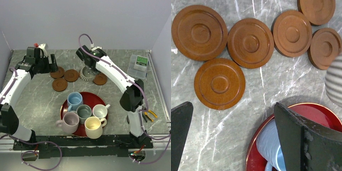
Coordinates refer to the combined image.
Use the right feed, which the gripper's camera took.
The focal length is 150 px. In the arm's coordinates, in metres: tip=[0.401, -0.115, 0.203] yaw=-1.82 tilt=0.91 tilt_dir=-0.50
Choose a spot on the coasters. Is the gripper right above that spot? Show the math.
Coasters: at (220, 83)
Spot straight below the gripper: (210, 93)
Gap right in the picture: about 0.021 m
Gap up in the picture: about 0.020 m
Picture right, in the arm's axes = (cos(yaw), sin(yaw)) = (cos(-1.82), sin(-1.82)) = (-0.247, -0.969)
Picture up, in the arm's axes = (-sin(yaw), cos(yaw)) = (0.969, -0.247)
Move = gap right * picture right + gap up * picture up = 0.021 * (-0.247, -0.969) + 0.020 * (0.969, -0.247) = (0.014, -0.025) m
New position = tip + move = (0.401, -0.115) + (0.014, -0.025) = (0.415, -0.140) m
Length of the move = sqrt(0.014^2 + (-0.025)^2) = 0.029 m
Lined up (within 0.02 m)? 0.029 >= 0.02, so no
